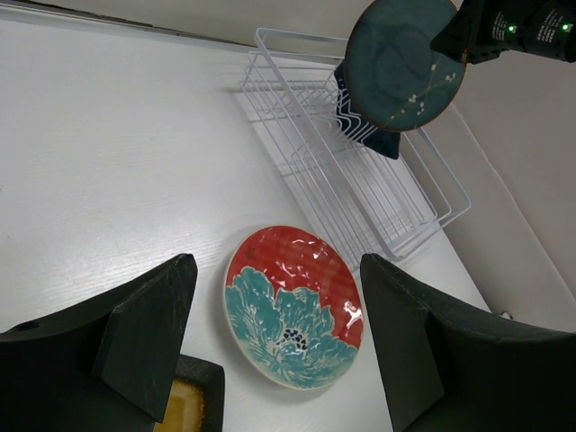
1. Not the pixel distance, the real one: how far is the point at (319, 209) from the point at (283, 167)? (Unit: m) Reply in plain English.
Straight-line distance, the point at (319, 209) to the point at (283, 167): 0.093 meters.
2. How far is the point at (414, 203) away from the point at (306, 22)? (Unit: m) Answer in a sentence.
Measured point to point, the point at (414, 203) and the point at (306, 22) are 0.457 meters apart.
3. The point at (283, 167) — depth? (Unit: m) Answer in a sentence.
From the lens, the point at (283, 167) is about 0.591 meters away.
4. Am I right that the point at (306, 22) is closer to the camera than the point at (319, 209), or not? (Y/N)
N
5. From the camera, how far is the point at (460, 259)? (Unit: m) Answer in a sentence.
Looking through the camera, the point at (460, 259) is about 0.795 meters away.
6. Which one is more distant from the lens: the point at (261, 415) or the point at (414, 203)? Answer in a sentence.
Between the point at (261, 415) and the point at (414, 203), the one lying at greater depth is the point at (414, 203).
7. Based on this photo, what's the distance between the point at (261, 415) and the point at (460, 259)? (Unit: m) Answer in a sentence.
The segment joining the point at (261, 415) and the point at (460, 259) has a length of 0.595 meters.
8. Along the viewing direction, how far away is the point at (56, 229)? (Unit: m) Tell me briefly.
The point at (56, 229) is at a depth of 0.357 meters.
